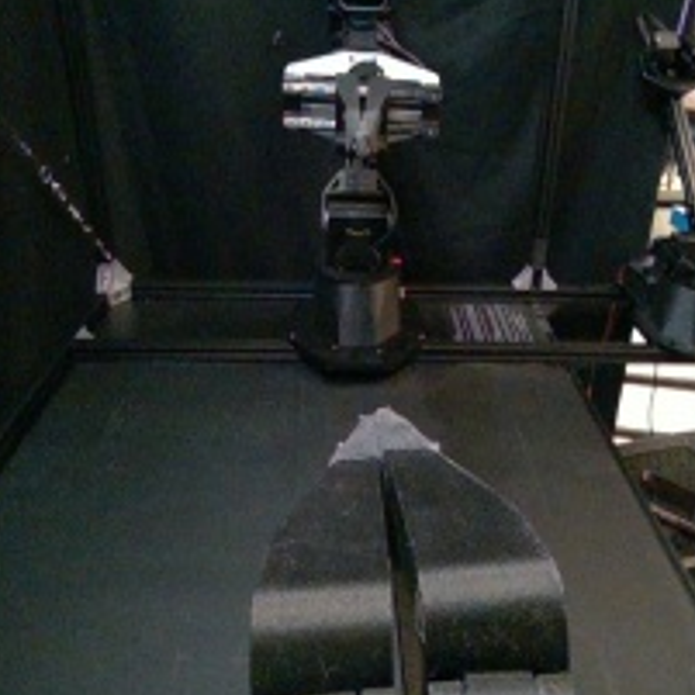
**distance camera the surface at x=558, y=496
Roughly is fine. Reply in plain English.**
The depth is 61 centimetres.

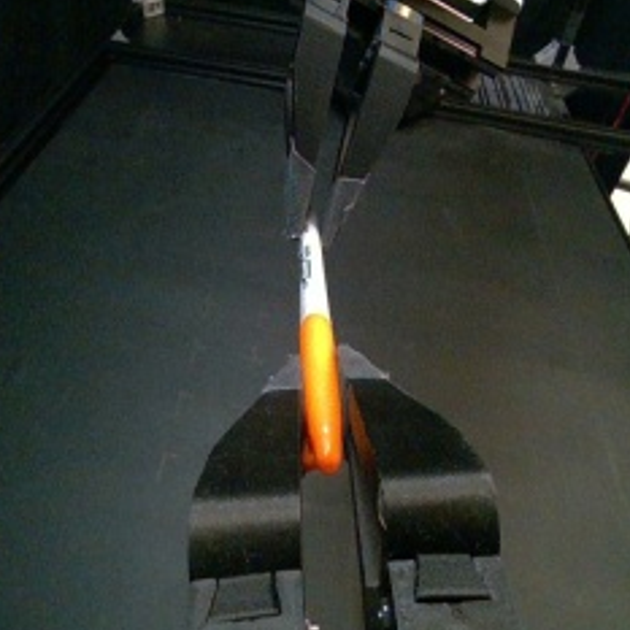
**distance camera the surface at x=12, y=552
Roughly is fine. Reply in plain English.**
The depth is 28 centimetres.

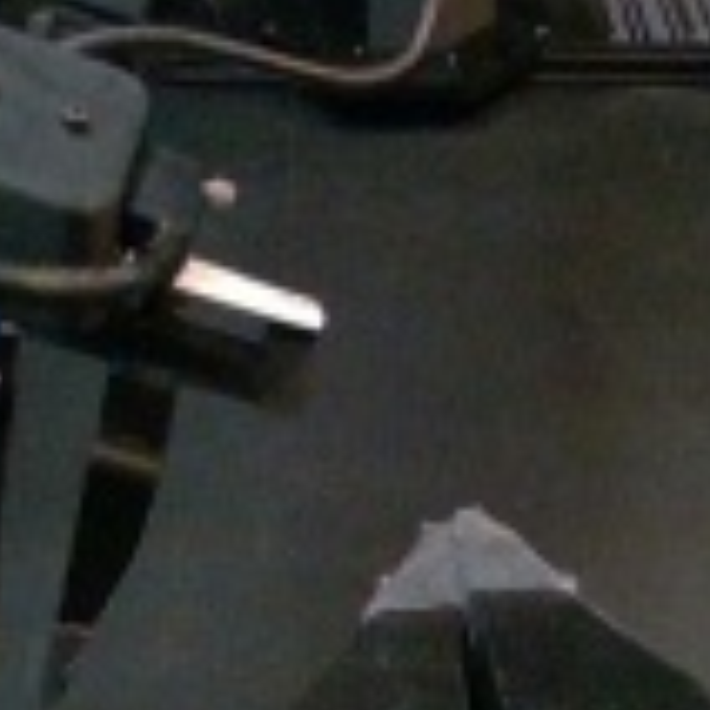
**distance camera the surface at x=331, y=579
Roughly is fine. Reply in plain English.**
The depth is 46 centimetres.

